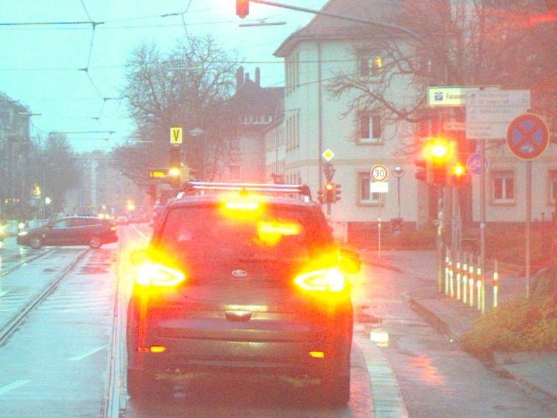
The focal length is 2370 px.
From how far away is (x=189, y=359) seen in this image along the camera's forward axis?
61.7 ft

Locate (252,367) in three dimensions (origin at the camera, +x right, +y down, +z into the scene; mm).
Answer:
(-199, 1247, 18747)

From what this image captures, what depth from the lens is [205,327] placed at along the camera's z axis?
62.0 ft

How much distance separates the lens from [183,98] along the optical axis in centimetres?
6190

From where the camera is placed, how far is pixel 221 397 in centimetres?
1905

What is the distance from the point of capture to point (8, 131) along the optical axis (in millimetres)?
61312

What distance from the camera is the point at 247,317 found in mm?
18787

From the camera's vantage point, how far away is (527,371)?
26120mm

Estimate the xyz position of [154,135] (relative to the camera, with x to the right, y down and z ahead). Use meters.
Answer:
(-3.24, -1.91, 61.97)

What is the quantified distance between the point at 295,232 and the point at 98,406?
2095 millimetres

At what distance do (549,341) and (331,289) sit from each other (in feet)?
30.6

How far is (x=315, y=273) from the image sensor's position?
18866 mm

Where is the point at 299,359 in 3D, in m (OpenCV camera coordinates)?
(0.16, 1.18, 18.75)

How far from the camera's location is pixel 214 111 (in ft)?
203
